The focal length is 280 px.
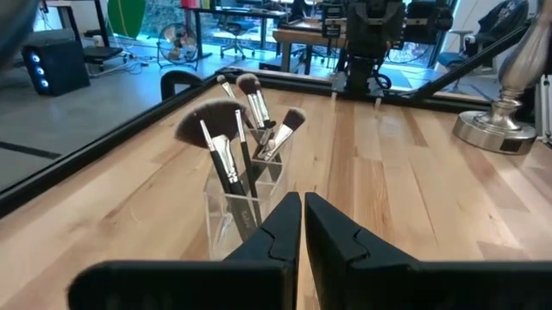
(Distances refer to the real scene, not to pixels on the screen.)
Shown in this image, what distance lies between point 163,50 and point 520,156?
160.41 inches

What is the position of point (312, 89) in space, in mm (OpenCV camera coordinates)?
(89, -176, 718)

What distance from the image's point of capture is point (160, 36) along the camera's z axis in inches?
144.70

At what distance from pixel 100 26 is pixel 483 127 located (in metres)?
4.401

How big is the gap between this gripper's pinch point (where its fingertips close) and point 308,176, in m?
0.287

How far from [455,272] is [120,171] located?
1.352 feet

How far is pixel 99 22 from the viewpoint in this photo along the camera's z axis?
356.6 cm

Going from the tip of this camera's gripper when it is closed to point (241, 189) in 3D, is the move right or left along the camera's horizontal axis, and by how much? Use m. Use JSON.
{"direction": "left", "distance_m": 0.044}

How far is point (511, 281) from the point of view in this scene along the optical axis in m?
0.036

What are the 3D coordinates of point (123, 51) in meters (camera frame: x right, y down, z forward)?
(-1.973, -1.365, 3.546)

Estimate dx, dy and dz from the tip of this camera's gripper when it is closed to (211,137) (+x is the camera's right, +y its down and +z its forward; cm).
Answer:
(-7.6, -3.9, 17.1)

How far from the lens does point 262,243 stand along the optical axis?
0.066m

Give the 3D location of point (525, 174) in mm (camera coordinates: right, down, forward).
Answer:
(393, 27, 437)

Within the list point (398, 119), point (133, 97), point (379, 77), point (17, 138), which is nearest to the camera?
point (398, 119)

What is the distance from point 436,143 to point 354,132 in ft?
0.493

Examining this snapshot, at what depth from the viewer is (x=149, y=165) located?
391 mm

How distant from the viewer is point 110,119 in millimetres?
2363

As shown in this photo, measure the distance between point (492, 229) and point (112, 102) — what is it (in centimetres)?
308.0

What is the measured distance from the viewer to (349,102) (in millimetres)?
678

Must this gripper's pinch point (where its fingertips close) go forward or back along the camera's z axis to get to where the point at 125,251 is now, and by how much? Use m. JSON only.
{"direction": "forward", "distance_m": 0.156}

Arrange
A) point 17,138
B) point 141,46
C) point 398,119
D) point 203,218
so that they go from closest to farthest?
point 203,218
point 398,119
point 17,138
point 141,46

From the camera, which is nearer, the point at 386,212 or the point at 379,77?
the point at 386,212

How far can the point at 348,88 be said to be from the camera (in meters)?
0.696

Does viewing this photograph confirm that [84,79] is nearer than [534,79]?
No

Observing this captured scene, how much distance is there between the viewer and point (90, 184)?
347 millimetres

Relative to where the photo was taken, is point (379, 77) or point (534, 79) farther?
point (379, 77)

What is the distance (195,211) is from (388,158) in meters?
0.313
